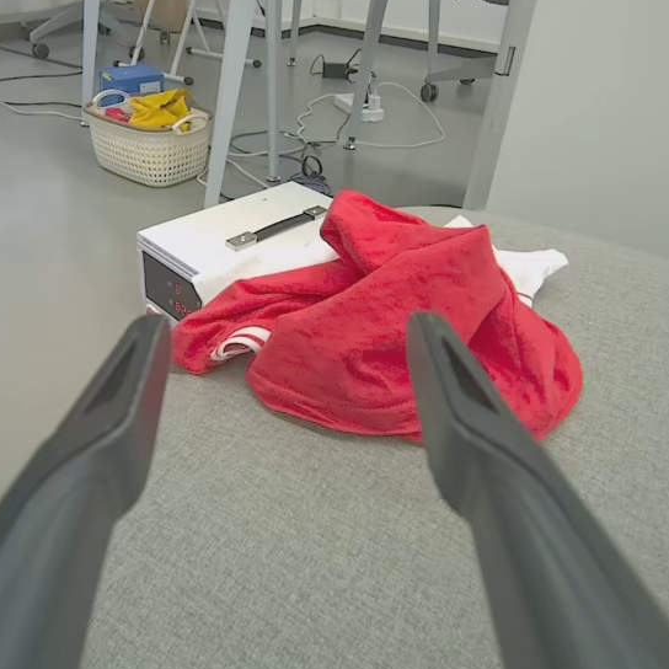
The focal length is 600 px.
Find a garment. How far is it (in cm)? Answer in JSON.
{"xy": [316, 316], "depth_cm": 28.8}
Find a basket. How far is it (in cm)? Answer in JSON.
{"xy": [158, 156], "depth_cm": 139.0}
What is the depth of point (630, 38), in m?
0.63
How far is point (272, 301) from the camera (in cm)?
35.6
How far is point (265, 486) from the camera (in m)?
0.28
